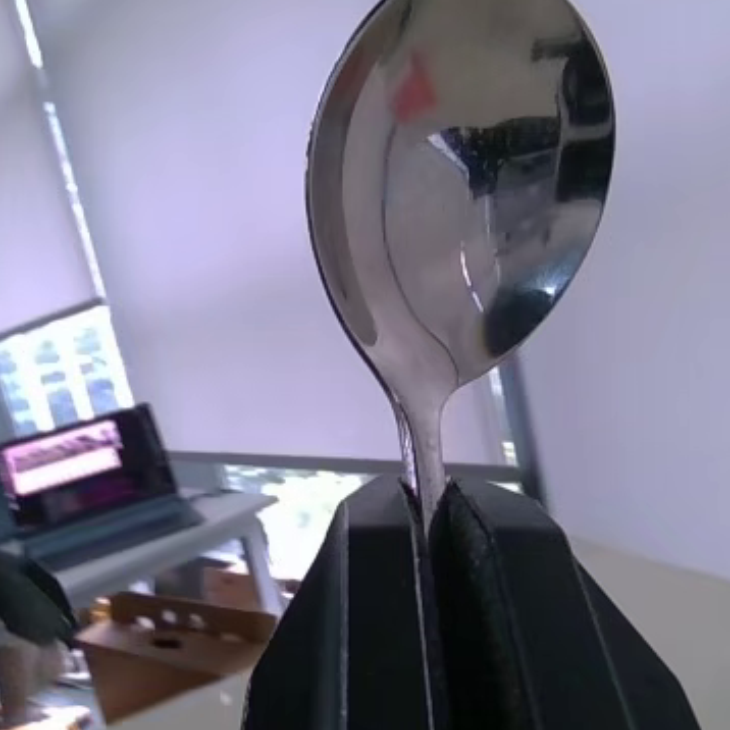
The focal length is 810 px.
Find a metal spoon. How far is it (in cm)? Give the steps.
Location: (463, 176)
Edges: (309, 165), (564, 293)
Size in the image = √((564 − 309)² + (293 − 165)²) = 285 px
True size ≈ 3.9 cm
Depth = focal length × true size / size in the image = 810 × 3.9 / 285 = 11.1 cm
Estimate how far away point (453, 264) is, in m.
0.11
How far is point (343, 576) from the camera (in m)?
0.07
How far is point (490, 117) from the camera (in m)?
0.10
